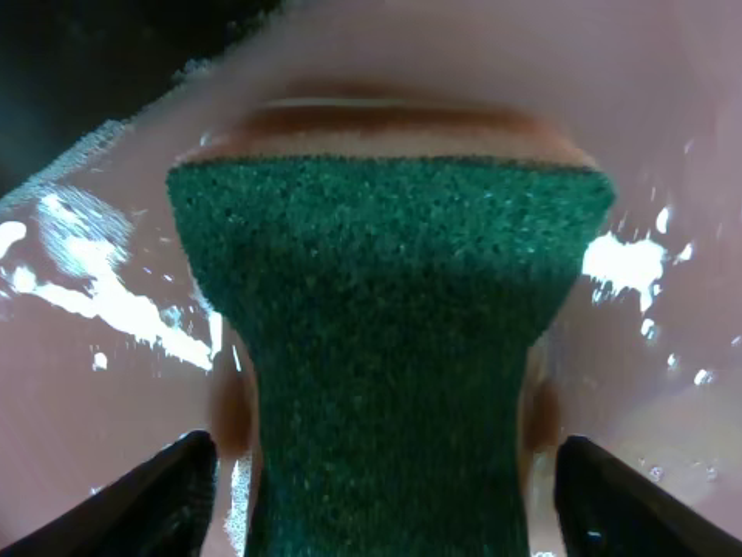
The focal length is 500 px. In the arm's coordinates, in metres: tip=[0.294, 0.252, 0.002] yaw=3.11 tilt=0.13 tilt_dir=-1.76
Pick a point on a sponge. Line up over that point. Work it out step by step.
Sponge: at (387, 268)
Where the gripper would land: (382, 458)
Offset right in the image ≈ 0.000 m
Offset up in the image ≈ 0.042 m
Image right, in the arm's axes = (cos(yaw), sin(yaw)) = (cos(3.11), sin(3.11)) = (-1.000, 0.032)
Image up, in the arm's axes = (-sin(yaw), cos(yaw)) = (-0.032, -1.000)
Move = offset right × image right + offset up × image up = 0.000 × (-1.000, 0.032) + 0.042 × (-0.032, -1.000) = (-0.001, -0.042) m
Target = tip + move = (0.294, 0.252) + (-0.001, -0.042) = (0.293, 0.210) m
Length of the move = √((-0.001)² + (-0.042)²) = 0.042 m
Lined up to begin with (within 0.02 m)? 0.042 ≥ 0.02, so no
